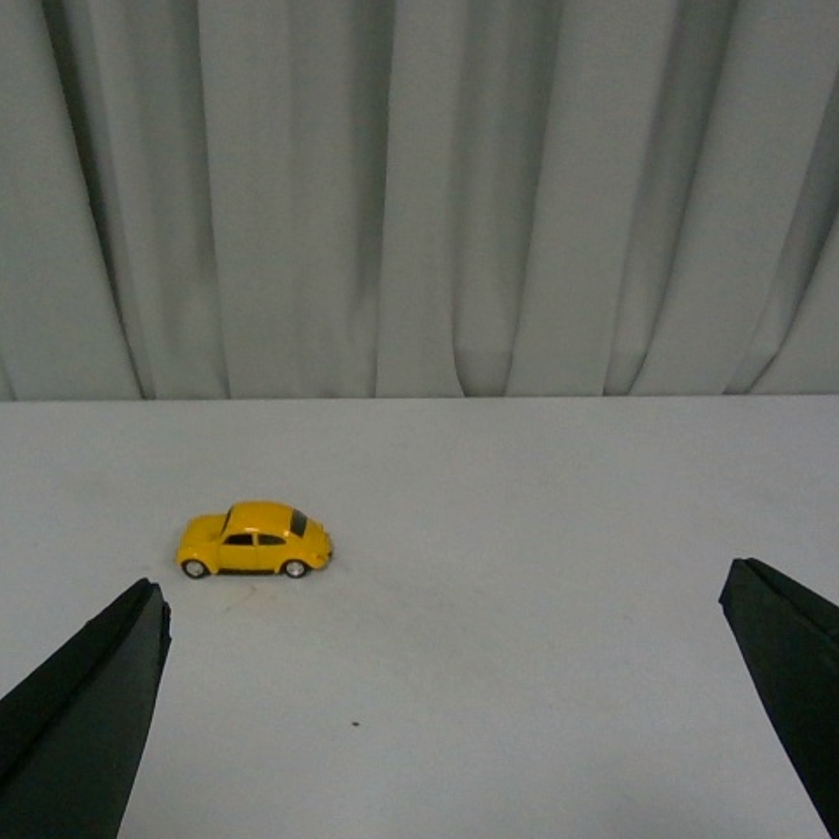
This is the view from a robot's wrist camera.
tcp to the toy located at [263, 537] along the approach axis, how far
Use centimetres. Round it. Around 28 centimetres forward.
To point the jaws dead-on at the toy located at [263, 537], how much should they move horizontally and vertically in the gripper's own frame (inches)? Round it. It's 3 inches to the left and 9 inches down in the gripper's frame.
